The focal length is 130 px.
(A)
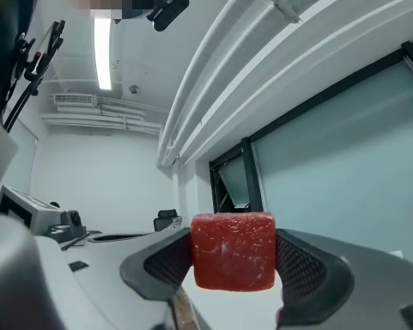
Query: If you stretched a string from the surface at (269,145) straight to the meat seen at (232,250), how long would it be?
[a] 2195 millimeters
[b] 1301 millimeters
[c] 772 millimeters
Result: [b]
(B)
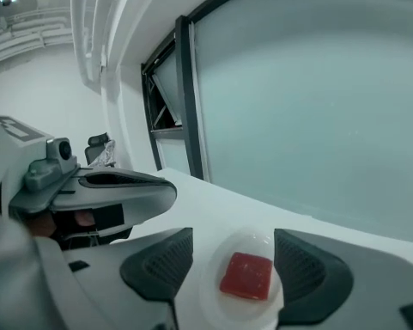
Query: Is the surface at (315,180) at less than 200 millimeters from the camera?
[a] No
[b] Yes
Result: [a]
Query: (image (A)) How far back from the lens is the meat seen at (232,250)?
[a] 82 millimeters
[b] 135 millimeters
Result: [a]
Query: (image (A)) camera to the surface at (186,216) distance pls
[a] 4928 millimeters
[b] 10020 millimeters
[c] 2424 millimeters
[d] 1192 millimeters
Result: [c]
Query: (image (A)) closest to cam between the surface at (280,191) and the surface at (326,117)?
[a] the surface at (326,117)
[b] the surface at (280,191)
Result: [a]
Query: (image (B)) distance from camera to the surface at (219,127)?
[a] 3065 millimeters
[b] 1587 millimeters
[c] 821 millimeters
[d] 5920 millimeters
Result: [c]
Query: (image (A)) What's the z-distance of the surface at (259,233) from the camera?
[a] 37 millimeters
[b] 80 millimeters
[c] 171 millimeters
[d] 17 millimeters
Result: [b]
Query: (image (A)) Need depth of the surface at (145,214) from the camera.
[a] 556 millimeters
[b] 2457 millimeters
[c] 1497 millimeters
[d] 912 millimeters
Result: [b]
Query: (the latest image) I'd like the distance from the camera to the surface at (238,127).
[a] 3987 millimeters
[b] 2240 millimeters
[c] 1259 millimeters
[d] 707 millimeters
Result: [d]
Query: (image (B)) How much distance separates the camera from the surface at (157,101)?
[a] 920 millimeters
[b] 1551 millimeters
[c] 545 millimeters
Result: [b]
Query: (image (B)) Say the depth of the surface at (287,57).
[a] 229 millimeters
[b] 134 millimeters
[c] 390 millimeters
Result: [c]
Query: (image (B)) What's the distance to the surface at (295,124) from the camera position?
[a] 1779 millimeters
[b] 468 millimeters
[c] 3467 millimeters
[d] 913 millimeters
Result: [b]
